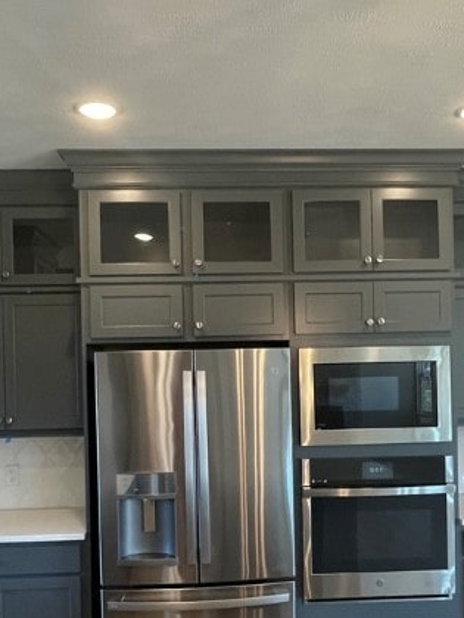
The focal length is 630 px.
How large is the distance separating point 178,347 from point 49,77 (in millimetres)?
1269

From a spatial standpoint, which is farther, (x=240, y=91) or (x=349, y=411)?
(x=349, y=411)

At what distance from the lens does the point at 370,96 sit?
93.9 inches

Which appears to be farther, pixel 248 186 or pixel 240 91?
pixel 248 186

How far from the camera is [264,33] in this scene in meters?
1.93

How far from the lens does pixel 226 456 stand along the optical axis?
9.03 feet

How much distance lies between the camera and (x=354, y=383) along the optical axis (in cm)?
290

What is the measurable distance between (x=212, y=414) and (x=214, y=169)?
43.9 inches

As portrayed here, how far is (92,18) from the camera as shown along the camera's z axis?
183cm

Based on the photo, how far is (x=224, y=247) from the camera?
3005mm

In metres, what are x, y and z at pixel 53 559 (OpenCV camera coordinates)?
(-0.81, 1.14, 2.78)

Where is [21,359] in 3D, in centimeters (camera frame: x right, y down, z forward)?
(-103, 26, 311)

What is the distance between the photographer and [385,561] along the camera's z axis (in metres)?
2.82

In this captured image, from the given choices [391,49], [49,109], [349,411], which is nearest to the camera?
[391,49]

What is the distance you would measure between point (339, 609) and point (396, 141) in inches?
83.4

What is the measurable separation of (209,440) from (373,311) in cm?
98

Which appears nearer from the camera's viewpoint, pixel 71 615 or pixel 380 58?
pixel 380 58

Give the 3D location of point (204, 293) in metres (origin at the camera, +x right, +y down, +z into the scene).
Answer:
(-0.13, -0.06, 2.95)

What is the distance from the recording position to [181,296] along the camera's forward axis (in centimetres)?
294

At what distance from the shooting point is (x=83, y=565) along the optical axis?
9.13 ft

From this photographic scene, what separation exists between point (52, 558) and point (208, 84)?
2.10m

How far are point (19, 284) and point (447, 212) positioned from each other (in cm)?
208

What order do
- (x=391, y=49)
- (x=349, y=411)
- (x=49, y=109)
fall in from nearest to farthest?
1. (x=391, y=49)
2. (x=49, y=109)
3. (x=349, y=411)
